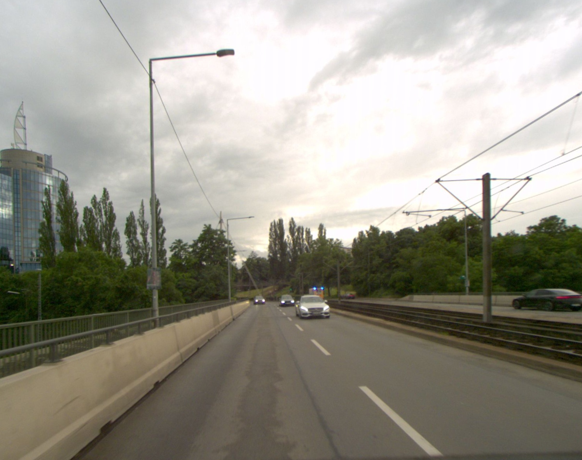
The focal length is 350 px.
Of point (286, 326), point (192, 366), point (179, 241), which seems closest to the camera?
point (192, 366)

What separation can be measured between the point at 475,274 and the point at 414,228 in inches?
1305

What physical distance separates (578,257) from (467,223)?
88.4ft

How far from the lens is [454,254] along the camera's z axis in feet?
214

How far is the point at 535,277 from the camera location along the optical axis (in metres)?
47.4

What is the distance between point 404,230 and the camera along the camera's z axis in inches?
3066

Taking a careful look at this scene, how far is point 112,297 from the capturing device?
148 ft

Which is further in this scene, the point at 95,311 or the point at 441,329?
the point at 95,311

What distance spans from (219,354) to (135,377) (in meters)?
4.74

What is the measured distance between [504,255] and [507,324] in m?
42.1

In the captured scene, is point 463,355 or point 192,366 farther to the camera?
point 463,355

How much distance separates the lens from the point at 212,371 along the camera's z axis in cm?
730

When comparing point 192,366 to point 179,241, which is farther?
point 179,241

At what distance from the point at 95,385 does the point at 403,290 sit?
65887 mm

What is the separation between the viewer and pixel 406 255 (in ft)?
216

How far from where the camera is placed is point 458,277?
1957 inches

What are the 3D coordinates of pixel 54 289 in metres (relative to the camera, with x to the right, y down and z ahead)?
(-34.82, 8.60, 49.13)

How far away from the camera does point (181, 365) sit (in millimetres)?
7514

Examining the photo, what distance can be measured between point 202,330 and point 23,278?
2200 inches

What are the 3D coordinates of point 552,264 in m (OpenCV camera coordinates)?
(33.05, 4.66, 47.27)

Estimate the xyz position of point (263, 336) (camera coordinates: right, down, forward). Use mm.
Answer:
(-1060, 4104, 13238)

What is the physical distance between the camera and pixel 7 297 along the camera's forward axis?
49.6m

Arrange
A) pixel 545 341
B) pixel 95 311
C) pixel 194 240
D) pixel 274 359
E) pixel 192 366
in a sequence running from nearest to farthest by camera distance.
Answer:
pixel 545 341 < pixel 192 366 < pixel 274 359 < pixel 95 311 < pixel 194 240
